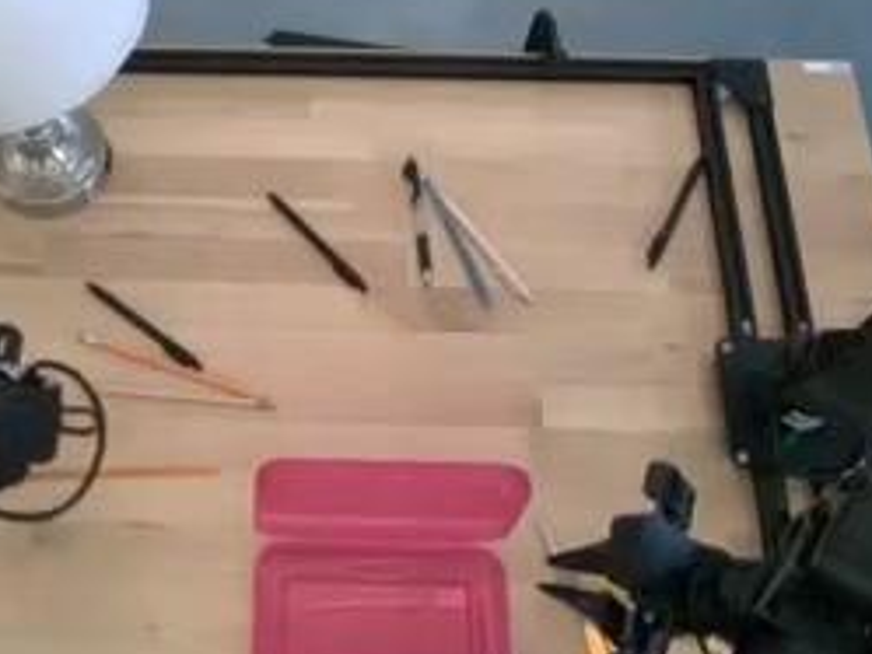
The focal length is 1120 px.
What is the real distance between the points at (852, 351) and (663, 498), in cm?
20.4
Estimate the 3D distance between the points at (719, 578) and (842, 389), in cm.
22.8
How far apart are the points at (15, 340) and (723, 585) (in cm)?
53.6
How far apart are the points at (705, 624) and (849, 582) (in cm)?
11.7
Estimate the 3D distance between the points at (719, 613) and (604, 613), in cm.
7.8
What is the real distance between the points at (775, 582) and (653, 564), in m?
0.078
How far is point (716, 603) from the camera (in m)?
0.743
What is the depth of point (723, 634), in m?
0.748
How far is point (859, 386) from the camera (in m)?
0.884
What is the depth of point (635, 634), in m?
0.776
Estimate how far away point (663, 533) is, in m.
0.751
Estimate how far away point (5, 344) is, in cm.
85.4
